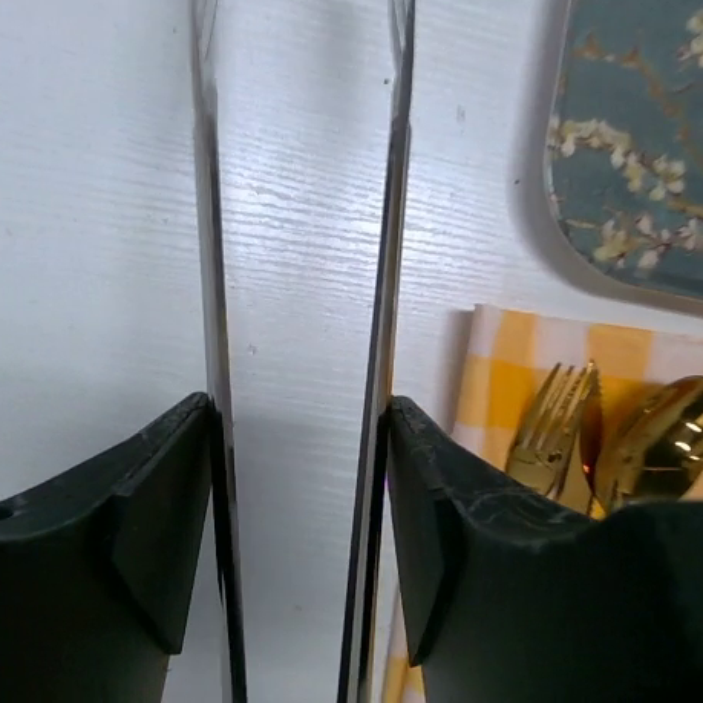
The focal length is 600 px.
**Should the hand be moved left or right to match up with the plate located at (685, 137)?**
Right.

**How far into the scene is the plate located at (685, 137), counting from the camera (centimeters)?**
24.7 cm.

